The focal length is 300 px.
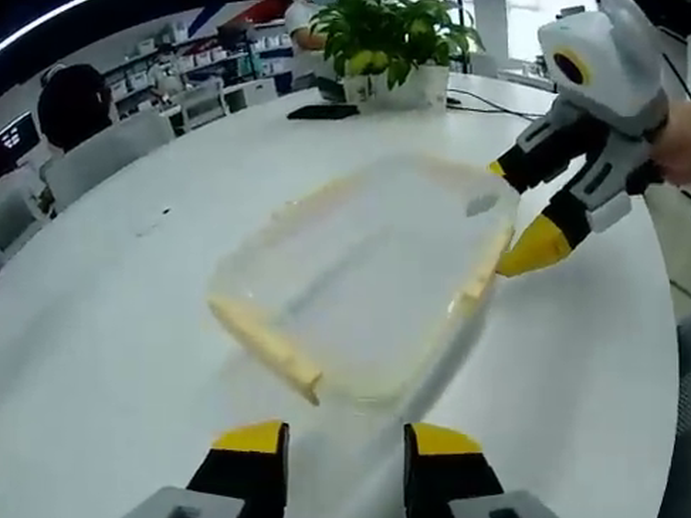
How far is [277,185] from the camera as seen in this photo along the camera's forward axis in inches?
14.44

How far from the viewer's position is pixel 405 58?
54.0 centimetres

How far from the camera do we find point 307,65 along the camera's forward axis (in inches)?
49.01

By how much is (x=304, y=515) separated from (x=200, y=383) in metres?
0.105

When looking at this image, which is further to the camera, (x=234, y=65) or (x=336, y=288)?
(x=234, y=65)

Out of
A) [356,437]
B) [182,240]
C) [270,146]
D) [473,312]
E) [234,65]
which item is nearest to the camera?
[356,437]

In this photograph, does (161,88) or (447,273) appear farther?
(161,88)

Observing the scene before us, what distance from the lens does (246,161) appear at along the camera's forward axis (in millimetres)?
465

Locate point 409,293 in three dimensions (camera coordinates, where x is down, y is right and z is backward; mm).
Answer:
(23, 44, -202)

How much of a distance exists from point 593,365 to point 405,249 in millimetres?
171

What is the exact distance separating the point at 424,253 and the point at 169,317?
214mm

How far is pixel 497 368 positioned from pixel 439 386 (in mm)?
38

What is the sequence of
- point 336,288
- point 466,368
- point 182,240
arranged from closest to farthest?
point 466,368 → point 336,288 → point 182,240

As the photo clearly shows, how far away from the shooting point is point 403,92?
0.606 m

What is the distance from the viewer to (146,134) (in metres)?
0.785

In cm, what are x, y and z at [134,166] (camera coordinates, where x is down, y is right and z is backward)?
(-28.2, -60.8, -68.2)

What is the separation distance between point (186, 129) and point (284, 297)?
9.720 ft

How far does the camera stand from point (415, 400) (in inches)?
5.71

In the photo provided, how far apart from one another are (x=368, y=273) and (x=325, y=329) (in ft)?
0.190

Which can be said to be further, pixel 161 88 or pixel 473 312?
pixel 161 88

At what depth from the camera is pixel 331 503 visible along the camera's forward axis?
10.7 centimetres

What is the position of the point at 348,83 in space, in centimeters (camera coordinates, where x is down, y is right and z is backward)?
(-45.7, 0.6, -68.2)

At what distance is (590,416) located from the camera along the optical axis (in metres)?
0.113
